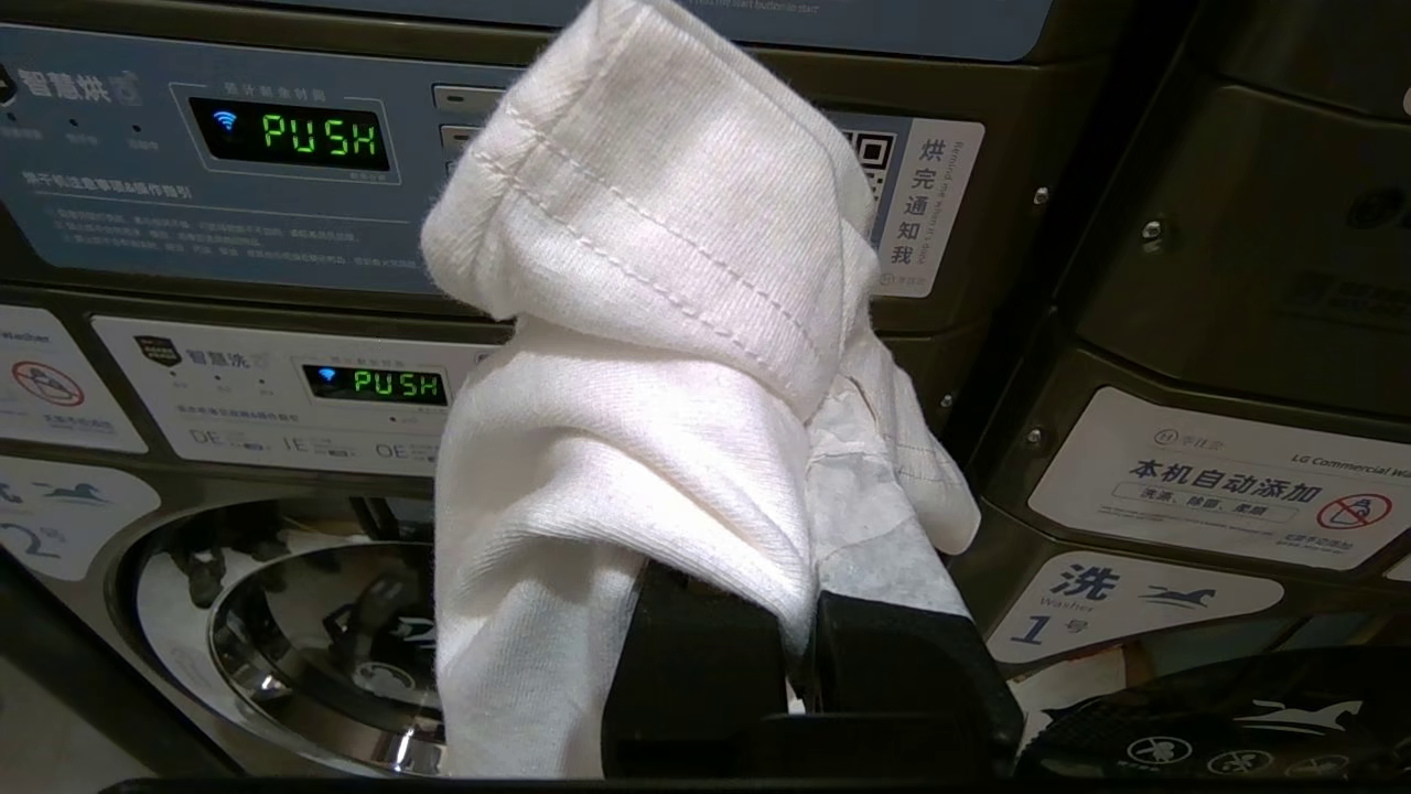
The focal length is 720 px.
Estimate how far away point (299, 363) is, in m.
0.35
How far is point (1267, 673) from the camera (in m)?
0.55
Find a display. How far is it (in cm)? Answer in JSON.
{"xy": [251, 130], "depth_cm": 27.2}
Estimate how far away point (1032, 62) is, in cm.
26.2
